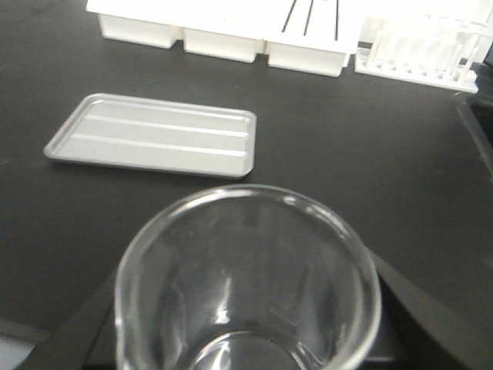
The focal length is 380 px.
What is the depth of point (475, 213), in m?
0.437
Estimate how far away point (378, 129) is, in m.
0.562
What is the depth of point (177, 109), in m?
0.538
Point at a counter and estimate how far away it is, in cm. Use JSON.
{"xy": [347, 170], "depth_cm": 47.5}
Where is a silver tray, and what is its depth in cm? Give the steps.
Location: (155, 135)
Opposite edges: (61, 125), (254, 145)
Size in pixels = sqrt((254 - 61)**2 + (145 - 125)**2) = 194 px
Physical size ~ 23.7 cm
Distance = focal length * physical size / size in pixels = 380 * 23.7 / 194 = 46.4 cm
